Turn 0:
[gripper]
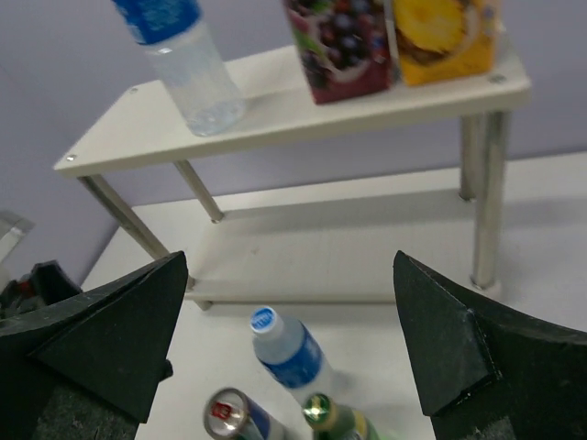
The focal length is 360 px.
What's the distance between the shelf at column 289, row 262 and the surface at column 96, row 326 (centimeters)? 50.7 cm.
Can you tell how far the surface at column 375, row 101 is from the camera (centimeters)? 30.9 cm.
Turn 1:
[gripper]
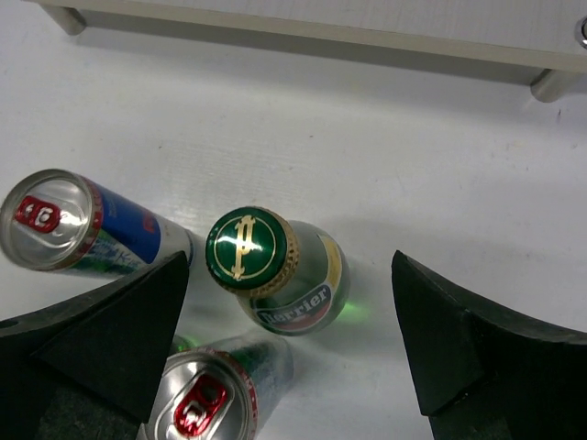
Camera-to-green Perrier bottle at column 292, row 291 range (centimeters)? 14.3 cm.
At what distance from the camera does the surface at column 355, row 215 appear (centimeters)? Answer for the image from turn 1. 29.4 cm.
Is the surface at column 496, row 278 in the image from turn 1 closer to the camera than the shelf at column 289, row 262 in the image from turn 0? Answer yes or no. Yes.
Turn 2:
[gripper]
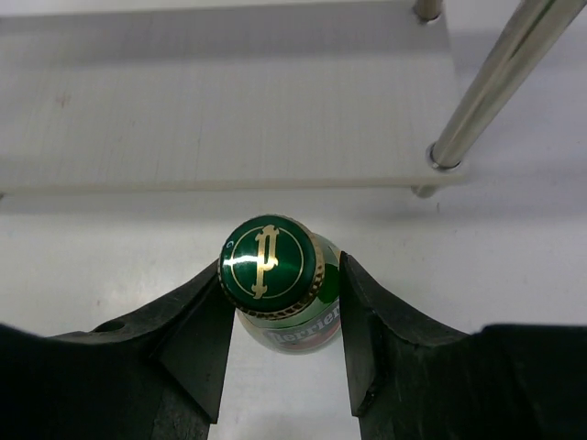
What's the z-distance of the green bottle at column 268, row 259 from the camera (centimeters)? 11.2 cm.
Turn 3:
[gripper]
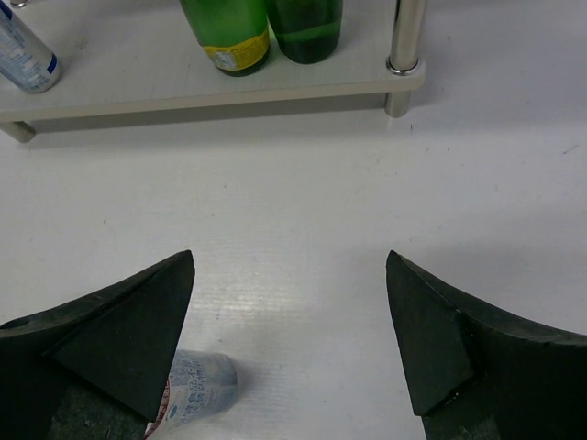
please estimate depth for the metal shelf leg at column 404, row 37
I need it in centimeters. 29.4 cm.
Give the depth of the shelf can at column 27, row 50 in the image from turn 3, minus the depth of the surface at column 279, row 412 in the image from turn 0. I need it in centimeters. -14.2 cm.
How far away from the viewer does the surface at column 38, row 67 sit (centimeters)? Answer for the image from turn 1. 36.6 cm.
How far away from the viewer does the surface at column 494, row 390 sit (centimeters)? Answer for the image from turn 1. 6.8 cm.
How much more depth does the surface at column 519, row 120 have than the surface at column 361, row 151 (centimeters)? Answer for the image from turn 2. 7.6 cm.
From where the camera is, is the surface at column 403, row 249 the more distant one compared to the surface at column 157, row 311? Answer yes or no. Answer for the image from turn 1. Yes.
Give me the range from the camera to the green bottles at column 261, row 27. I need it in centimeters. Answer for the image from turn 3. 31.3 cm.
